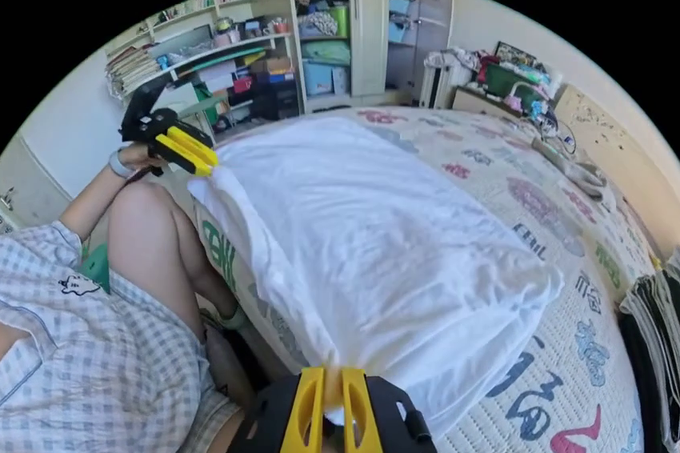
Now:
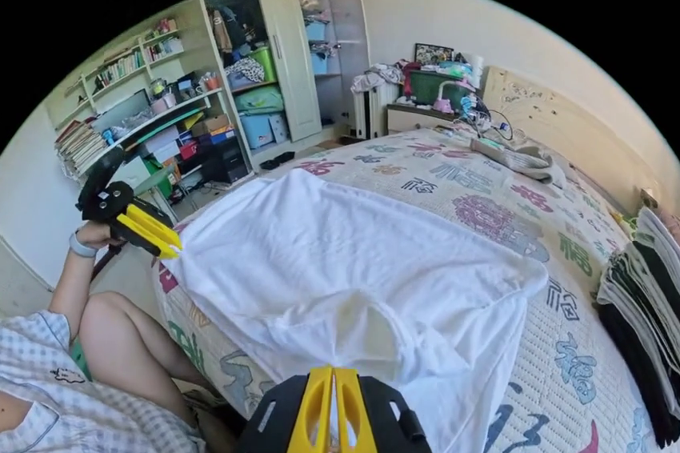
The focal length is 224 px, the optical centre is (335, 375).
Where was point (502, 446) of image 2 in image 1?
[520, 388]
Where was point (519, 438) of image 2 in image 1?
[536, 387]
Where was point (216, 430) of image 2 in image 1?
[222, 349]
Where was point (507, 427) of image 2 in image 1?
[527, 373]
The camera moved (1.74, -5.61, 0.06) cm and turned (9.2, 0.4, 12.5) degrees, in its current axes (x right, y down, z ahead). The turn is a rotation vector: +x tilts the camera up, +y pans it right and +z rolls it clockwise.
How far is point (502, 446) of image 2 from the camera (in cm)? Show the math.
In image 1: (520, 388)
Lens distortion: too large to triangulate
Estimated depth ≈ 14.7 cm
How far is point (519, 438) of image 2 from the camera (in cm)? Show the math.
In image 1: (536, 387)
Lens distortion: too large to triangulate
Estimated depth ≈ 14.6 cm
